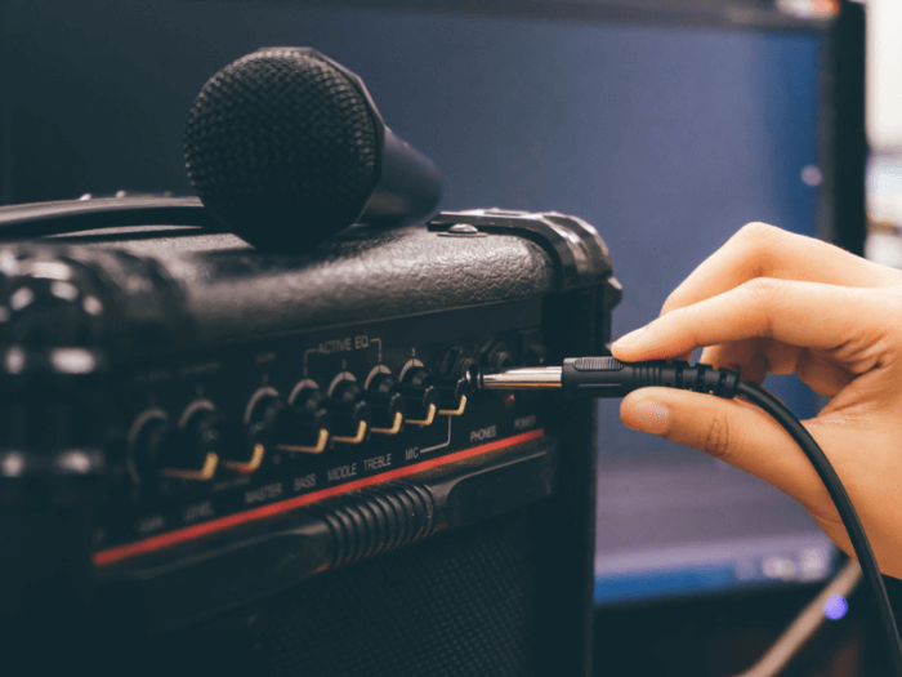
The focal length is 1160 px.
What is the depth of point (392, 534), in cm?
33.0
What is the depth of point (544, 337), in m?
0.404
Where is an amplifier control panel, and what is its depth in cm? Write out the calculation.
Pixel: (307, 421)
Opposite edges: (117, 479), (543, 351)
Size in pixels = sqrt((543 - 117)**2 + (479 - 351)**2) = 445 px
True size ~ 11.8 cm
Distance from the camera = focal length * true size / size in pixels = 1160 * 11.8 / 445 = 30.8 cm
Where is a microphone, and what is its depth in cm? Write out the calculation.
Pixel: (300, 154)
Opposite edges: (190, 115), (437, 200)
Size in pixels = sqrt((437 - 190)**2 + (200 - 115)**2) = 261 px
True size ~ 7.0 cm
Distance from the camera = focal length * true size / size in pixels = 1160 * 7.0 / 261 = 31.1 cm
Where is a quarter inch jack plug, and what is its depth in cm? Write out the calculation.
Pixel: (614, 377)
Opposite edges: (469, 377), (737, 377)
Size in pixels = 737 - 469 = 268 px
True size ~ 8.1 cm
Distance from the camera = focal length * true size / size in pixels = 1160 * 8.1 / 268 = 35.1 cm
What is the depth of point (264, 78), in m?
0.310
